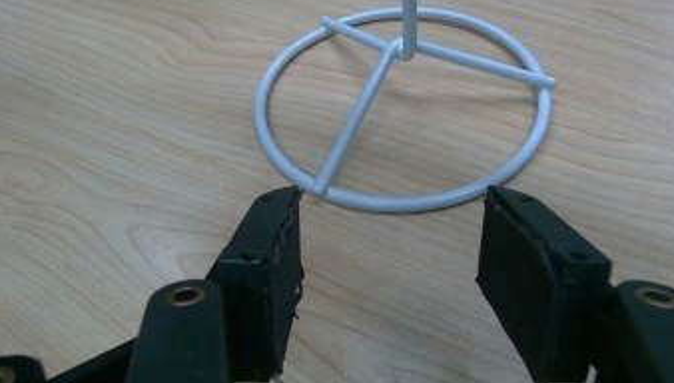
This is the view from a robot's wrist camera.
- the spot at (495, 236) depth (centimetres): 10
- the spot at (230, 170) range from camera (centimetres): 19
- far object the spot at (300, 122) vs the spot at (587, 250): spot at (300, 122)
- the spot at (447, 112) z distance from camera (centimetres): 20
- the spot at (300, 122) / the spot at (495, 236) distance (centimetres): 13
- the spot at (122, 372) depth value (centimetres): 7
